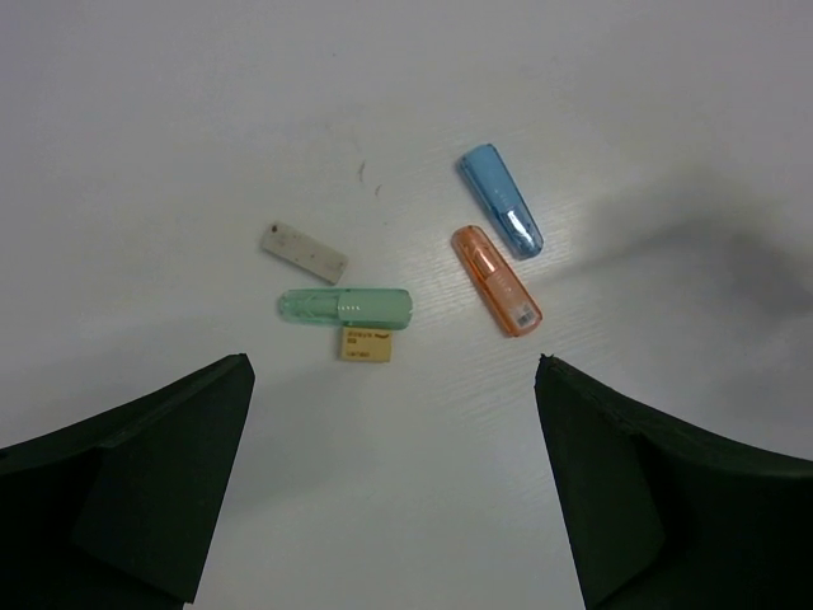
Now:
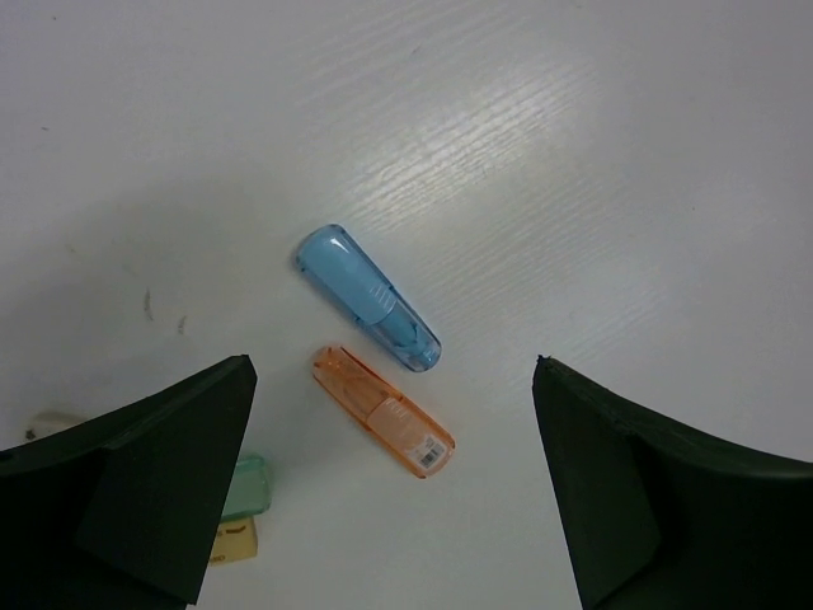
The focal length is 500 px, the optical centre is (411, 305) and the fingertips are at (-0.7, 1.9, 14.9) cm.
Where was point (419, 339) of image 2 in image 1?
[529, 233]
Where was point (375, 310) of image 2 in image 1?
[506, 203]
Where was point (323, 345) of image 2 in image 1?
[467, 223]
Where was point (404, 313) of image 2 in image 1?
[523, 212]
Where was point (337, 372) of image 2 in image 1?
[472, 244]
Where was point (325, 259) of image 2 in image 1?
[480, 164]
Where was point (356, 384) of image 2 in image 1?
[482, 254]
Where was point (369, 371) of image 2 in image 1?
[492, 247]
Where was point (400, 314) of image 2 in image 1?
[520, 212]
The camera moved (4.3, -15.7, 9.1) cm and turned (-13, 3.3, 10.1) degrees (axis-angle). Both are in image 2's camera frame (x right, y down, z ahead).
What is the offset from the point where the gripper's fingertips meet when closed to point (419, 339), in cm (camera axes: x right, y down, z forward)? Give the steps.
In image 1: (529, 233)
Lens distortion: small
With the camera's turn undone = (529, 233) rotated by (13, -3.3, -10.1) degrees = (480, 95)
Shift in y = 95 - 339 = -244 px
Pixels from centre = 95 - 305 = -210 px
Depth = (focal length · move down - pixels from centre · move ahead) / shift = (500 · (-15.7) - (-210) · 9.1) / (-244) = (-7850 - (-1911)) / (-244) = -5939 / (-244) = 24.3 cm
Right of the camera = (x - centre x) · depth / focal length = (419 - 411) · 24.3 / 500 = 0.4 cm
Down from the camera = (y - centre y) · depth / focal length = (339 - 305) · 24.3 / 500 = 1.7 cm
From the fingertips = (right, down, depth) - fingertips = (0.4, 1.7, 24.3) - (-0.7, 1.9, 14.9) = (1.1, -0.2, 9.4) cm
Would closing now pinch that exact spot? no
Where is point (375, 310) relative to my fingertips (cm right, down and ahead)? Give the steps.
In image 1: (506, 203)
Lens distortion: small
With the camera's turn undone = (506, 203) rotated by (13, -3.3, -10.1) degrees = (452, 65)
Shift in y = 65 - 310 = -245 px
Pixels from centre = 65 - 305 = -240 px
Depth = (focal length · move down - pixels from centre · move ahead) / shift = (500 · (-15.7) - (-240) · 9.1) / (-245) = (-7850 - (-2184)) / (-245) = -5666 / (-245) = 23.1 cm
Right of the camera = (x - centre x) · depth / focal length = (375 - 411) · 23.1 / 500 = -1.7 cm
Down from the camera = (y - centre y) · depth / focal length = (310 - 305) · 23.1 / 500 = 0.2 cm
From the fingertips = (right, down, depth) - fingertips = (-1.7, 0.2, 23.1) - (-0.7, 1.9, 14.9) = (-1.0, -1.7, 8.2) cm
Would closing now pinch that exact spot? no
